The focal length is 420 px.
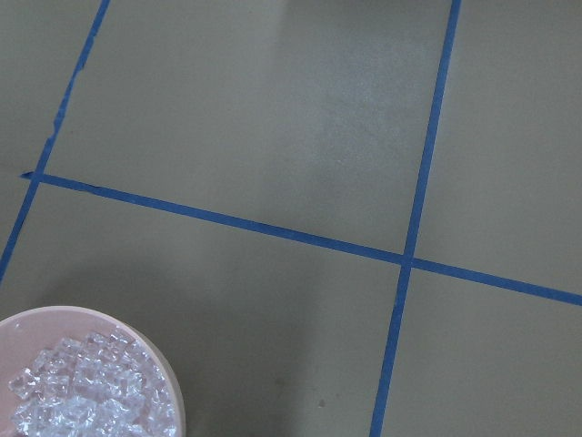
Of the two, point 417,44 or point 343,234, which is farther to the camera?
point 417,44

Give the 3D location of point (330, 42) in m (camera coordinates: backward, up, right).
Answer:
(-0.477, 0.198, 0.044)

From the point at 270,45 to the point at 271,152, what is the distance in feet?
0.427

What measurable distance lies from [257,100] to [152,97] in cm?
11.9

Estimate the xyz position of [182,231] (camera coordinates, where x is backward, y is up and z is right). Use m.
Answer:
(-0.435, -0.015, -0.114)

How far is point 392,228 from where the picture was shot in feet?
1.400

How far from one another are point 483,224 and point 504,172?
61 millimetres

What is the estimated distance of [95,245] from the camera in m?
0.436

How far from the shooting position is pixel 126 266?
430 mm

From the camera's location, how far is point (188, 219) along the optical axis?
43.8 centimetres

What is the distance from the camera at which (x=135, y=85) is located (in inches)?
18.72

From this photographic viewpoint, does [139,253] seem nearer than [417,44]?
Yes

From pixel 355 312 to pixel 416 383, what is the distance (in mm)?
85

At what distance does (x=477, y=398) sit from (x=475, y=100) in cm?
30.2

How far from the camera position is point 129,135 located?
0.462m

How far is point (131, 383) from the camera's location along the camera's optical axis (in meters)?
0.368

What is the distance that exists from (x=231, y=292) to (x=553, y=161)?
357 mm

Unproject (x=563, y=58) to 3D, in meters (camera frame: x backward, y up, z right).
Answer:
(-0.461, 0.174, 0.298)

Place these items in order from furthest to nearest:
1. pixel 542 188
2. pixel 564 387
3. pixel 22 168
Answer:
pixel 22 168 > pixel 542 188 > pixel 564 387

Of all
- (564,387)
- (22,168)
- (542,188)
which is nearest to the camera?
(564,387)

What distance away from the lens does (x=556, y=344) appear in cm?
39.5

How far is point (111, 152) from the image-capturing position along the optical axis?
1.503 ft
